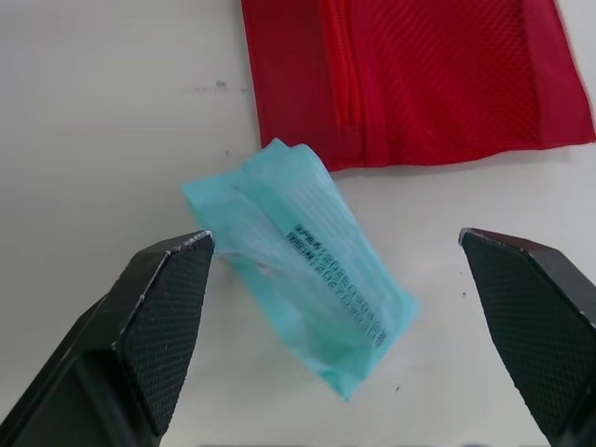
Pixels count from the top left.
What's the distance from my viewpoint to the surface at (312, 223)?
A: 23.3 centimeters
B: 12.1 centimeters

B

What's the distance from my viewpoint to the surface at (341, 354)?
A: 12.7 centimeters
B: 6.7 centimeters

A

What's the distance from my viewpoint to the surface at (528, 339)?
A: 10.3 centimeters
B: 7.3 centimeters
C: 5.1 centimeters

B

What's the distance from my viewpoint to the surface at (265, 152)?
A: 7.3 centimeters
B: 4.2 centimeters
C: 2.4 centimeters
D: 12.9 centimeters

D

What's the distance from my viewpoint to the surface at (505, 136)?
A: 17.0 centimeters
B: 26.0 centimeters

A

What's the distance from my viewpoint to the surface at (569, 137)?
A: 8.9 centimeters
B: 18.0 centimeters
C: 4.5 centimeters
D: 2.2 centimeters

B

